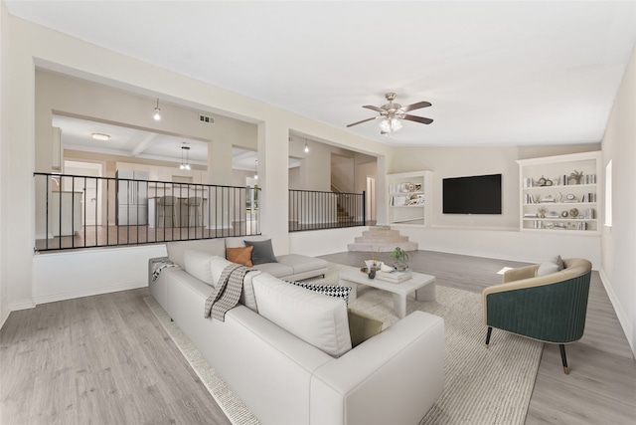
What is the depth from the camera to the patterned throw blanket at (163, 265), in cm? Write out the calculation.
Edges: (150, 280), (177, 264)
Actual span across the view ~ 38.0 cm
Span in the image = sqrt((177 - 150)**2 + (280 - 264)**2) = 31 px
Focal length ~ 270 px
Depth = focal length * actual span / span in the image = 270 * 38.0 / 31 = 331.0 cm
